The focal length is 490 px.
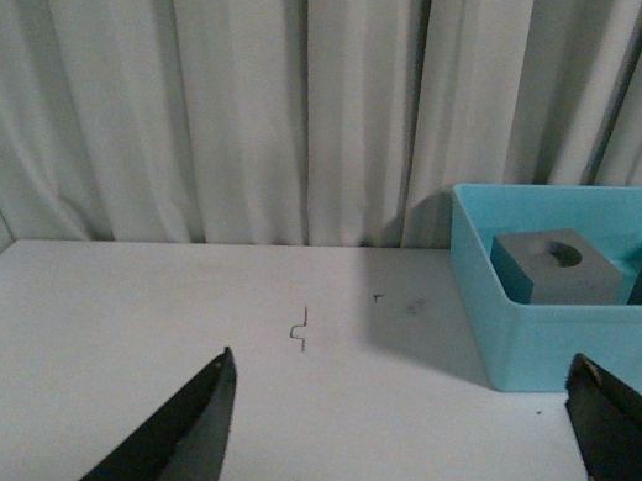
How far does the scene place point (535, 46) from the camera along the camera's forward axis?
51.1 centimetres

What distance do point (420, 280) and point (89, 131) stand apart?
416 mm

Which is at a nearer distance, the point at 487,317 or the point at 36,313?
the point at 487,317

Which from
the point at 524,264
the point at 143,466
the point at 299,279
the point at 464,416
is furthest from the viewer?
the point at 299,279

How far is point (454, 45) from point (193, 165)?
0.326m

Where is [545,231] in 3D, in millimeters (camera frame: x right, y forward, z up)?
(236, 507, 10)

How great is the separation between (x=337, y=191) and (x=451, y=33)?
21.6 cm

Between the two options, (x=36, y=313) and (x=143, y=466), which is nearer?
(x=143, y=466)

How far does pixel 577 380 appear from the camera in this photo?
9.2 cm

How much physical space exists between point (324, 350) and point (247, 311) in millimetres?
104

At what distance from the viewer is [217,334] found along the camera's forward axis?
0.508m

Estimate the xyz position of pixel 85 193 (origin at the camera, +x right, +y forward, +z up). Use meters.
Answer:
(-0.297, 0.638, 0.060)

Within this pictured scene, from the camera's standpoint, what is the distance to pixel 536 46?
511 millimetres

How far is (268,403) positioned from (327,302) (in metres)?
0.151

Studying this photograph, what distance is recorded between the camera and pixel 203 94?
21.30 inches

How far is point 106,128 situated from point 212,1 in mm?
190

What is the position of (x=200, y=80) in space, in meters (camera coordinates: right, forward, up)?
(-0.127, 0.533, 0.169)

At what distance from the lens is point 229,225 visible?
2.099 feet

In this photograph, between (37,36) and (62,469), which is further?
(37,36)

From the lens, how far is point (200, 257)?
2.075 ft

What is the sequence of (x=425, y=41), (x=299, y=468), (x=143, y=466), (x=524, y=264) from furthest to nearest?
(x=425, y=41) → (x=524, y=264) → (x=299, y=468) → (x=143, y=466)

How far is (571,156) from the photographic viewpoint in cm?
56.3

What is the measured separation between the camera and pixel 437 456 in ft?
1.231
